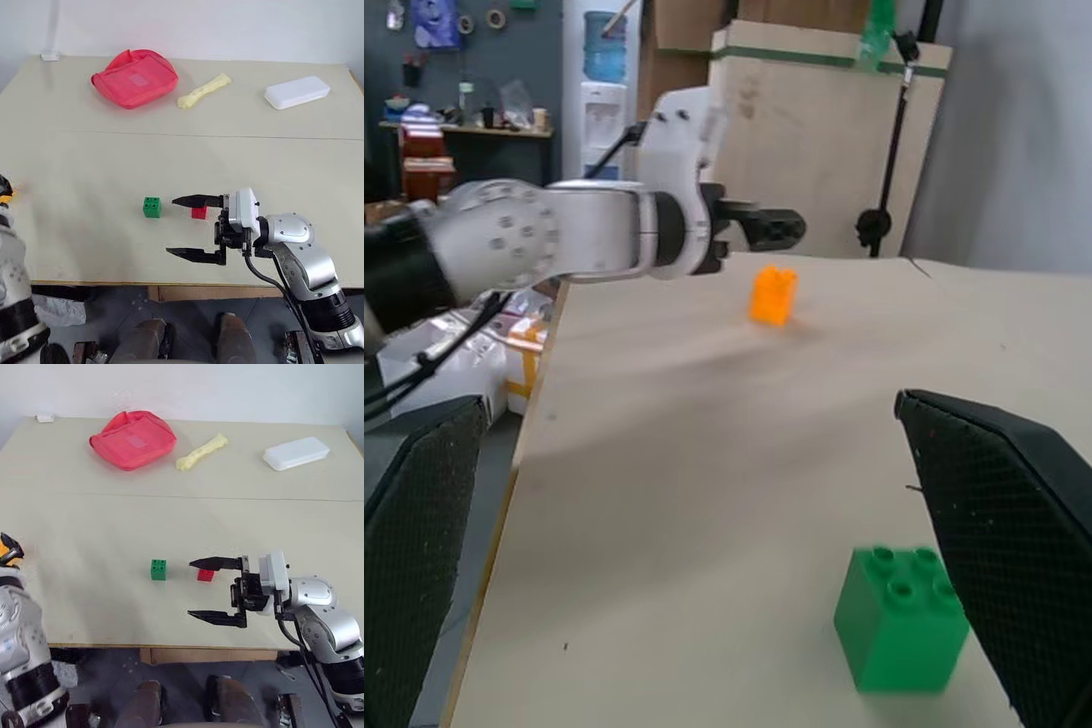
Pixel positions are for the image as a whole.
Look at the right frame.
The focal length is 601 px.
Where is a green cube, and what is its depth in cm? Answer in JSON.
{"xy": [901, 616], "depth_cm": 18.8}
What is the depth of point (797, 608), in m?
0.232
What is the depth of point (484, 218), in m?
0.290
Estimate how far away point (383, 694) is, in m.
0.065
